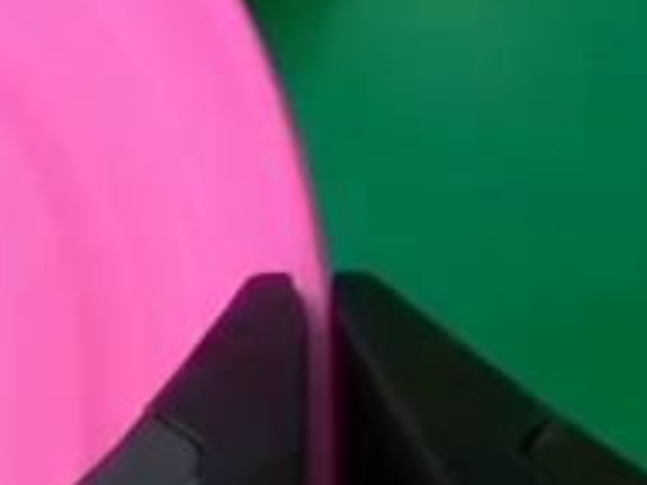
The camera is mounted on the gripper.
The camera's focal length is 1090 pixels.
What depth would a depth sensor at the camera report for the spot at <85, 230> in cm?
13.1 cm
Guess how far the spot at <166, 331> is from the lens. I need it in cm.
12.5 cm
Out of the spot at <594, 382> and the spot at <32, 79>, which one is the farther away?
the spot at <594, 382>
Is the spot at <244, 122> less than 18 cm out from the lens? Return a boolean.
true
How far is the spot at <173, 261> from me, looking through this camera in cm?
12.4 cm
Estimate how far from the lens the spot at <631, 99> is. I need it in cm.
22.6 cm
